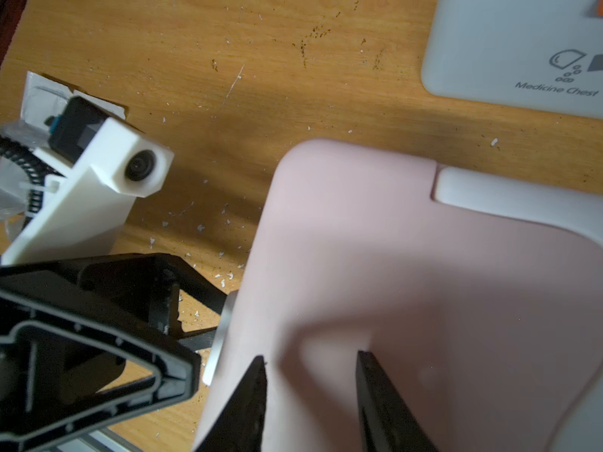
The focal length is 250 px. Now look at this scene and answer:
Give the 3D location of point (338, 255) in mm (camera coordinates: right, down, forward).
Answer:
(15, 11, 101)

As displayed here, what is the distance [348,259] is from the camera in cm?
10.0

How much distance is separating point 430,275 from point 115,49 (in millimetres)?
503

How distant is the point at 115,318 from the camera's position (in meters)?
0.10

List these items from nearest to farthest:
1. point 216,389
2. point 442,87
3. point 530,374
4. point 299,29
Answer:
point 530,374, point 216,389, point 442,87, point 299,29

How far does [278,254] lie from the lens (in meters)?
0.11

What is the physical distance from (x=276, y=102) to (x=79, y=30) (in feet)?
1.21

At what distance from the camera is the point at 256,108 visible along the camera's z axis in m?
0.30

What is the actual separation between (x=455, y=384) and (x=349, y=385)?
0.117 feet

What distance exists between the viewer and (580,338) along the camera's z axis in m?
0.08

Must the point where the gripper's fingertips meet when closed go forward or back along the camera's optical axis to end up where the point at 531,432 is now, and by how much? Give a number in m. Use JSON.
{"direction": "back", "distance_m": 0.017}

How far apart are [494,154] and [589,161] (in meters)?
0.07

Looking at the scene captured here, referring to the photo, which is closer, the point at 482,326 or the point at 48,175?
the point at 482,326

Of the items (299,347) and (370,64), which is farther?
(370,64)

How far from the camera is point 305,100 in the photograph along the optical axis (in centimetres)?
29.0

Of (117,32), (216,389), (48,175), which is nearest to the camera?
(216,389)

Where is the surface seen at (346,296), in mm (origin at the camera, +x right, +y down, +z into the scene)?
(17, 25, 97)

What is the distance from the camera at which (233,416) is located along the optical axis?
0.223ft

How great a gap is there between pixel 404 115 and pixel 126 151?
24.8cm

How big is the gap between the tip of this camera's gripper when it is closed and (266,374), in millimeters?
17

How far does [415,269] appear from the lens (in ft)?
0.31

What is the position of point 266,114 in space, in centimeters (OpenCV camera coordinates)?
(-4.1, -12.4, 30.0)

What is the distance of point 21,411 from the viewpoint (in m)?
0.09

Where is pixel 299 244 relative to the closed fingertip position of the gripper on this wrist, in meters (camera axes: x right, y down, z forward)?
(-0.003, -0.043, 0.010)

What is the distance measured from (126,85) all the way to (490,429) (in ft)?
1.59

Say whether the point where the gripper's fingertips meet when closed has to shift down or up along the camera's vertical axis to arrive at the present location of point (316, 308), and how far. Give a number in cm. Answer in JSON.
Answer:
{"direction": "up", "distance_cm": 2.0}
